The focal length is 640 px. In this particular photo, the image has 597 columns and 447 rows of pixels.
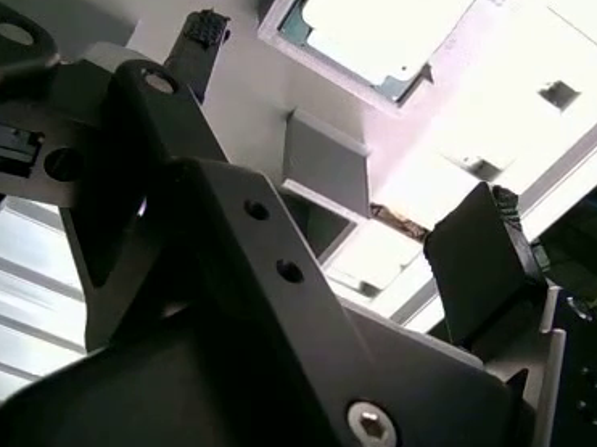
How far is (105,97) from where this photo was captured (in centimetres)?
11.1

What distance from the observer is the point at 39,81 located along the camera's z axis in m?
0.100

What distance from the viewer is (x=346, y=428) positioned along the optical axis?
66 millimetres

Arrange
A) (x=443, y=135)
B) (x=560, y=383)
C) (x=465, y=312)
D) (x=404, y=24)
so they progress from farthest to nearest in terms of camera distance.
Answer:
(x=443, y=135) > (x=404, y=24) > (x=465, y=312) > (x=560, y=383)

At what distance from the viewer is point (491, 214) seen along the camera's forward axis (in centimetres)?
14.5

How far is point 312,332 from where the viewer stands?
7.6 centimetres

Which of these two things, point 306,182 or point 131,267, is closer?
point 131,267

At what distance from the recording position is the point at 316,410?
6.6cm

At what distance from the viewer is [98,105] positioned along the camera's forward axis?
10.8cm

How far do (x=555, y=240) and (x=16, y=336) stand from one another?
107.7 centimetres

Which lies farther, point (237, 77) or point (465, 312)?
point (237, 77)

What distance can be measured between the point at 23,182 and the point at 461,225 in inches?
3.80

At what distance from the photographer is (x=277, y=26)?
0.209 m

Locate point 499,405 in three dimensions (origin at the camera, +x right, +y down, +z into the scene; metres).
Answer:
(0.030, 0.027, 0.094)

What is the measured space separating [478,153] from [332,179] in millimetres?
68

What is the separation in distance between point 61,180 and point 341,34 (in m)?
0.125

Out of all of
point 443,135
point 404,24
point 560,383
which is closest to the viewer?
point 560,383

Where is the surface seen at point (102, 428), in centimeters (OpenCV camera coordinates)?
(-2.0, 2.1, 6.2)

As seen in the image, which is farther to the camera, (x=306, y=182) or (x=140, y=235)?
(x=306, y=182)

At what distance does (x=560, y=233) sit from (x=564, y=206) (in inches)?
39.26

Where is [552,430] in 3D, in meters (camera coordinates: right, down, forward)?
(0.034, 0.028, 0.084)

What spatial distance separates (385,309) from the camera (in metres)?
0.311

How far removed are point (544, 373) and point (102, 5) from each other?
184mm
